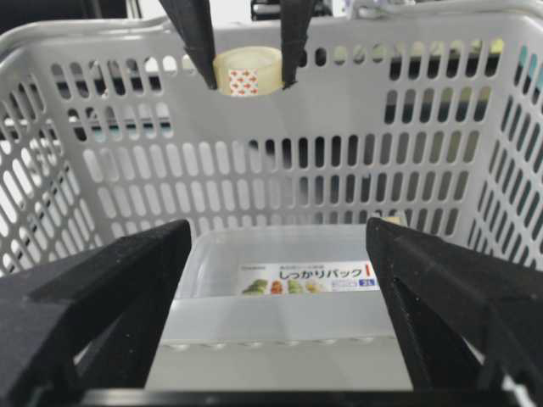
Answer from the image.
**From point (508, 377), how far is the tape @ (247, 69), in cm? Just the number.**
17.6

**Between point (152, 79) and point (331, 331), which is further from where the shot was taken?**
point (152, 79)

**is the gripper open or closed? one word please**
open

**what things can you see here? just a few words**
a grey plastic basket, a clear container with a label, a tan ring with a red pattern, black gripper fingers

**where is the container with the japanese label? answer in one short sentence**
it's in the grey basket.

